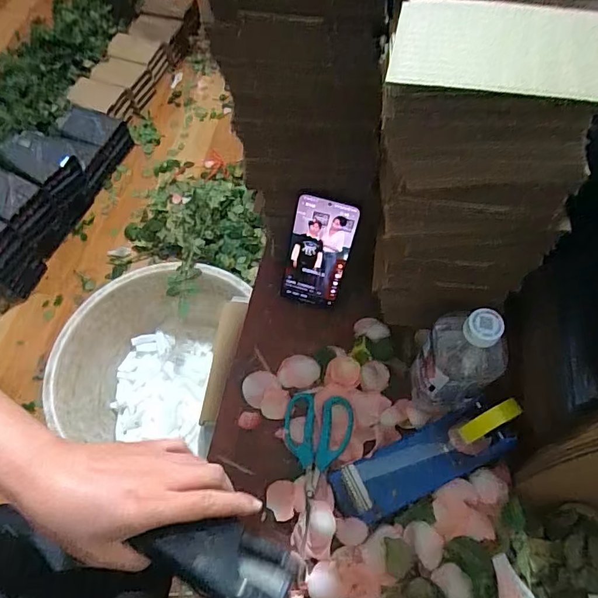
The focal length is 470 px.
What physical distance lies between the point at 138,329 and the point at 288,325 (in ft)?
2.812

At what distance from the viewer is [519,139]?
32.8 centimetres

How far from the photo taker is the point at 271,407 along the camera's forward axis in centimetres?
56.8

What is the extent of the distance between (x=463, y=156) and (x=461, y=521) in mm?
376

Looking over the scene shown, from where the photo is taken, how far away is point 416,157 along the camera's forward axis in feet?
1.163

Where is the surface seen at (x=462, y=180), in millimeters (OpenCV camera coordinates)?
(127, -92, 364)

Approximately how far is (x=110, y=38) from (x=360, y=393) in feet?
6.539

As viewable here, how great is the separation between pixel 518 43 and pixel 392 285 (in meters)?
0.266

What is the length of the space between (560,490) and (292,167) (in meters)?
0.446

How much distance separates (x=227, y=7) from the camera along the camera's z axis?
1.206 ft

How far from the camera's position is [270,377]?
58.0cm

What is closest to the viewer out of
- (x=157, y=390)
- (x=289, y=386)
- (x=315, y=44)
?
(x=315, y=44)

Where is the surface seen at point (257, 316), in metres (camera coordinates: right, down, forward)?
(-0.057, 0.024, 0.645)

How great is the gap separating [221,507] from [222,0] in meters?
0.387

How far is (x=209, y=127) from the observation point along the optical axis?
1943 millimetres

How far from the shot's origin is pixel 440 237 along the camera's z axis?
0.426 metres

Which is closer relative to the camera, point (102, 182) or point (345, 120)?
point (345, 120)

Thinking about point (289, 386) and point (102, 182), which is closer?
point (289, 386)

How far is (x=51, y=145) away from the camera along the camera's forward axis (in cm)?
160.5

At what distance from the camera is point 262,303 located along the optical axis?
2.117 ft

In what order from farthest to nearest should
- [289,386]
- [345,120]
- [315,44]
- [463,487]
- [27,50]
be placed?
[27,50], [289,386], [463,487], [345,120], [315,44]

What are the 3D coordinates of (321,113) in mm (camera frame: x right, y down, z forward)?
(22, -179, 450)

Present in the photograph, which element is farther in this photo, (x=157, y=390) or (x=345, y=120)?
(x=157, y=390)
